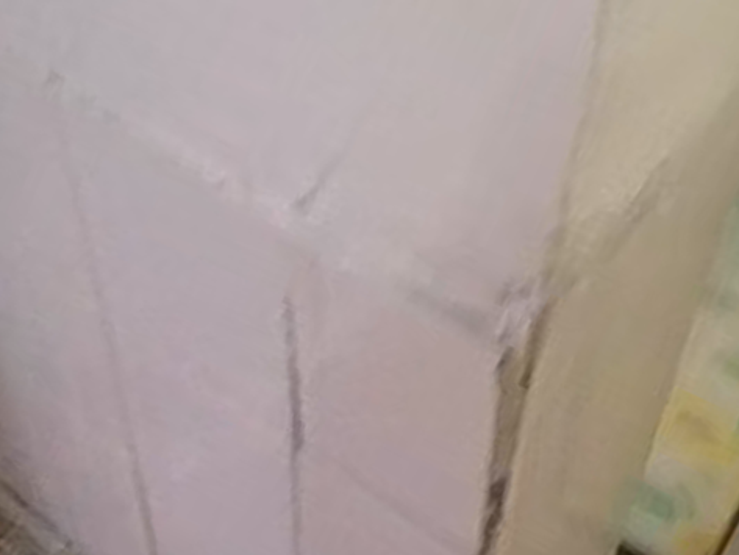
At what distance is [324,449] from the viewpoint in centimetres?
87.9

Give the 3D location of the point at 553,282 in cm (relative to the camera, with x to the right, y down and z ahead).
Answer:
(6.5, 0.2, 44.5)

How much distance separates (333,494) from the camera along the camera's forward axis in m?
0.919

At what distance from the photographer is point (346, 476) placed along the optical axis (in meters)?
0.916

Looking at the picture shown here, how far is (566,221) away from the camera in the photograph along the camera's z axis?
42.0cm

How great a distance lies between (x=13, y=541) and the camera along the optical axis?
103.7 cm

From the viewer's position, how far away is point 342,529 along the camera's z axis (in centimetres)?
92.8

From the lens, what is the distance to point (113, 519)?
931 mm

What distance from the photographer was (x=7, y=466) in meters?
1.081

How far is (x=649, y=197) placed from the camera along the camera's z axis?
1.566 feet
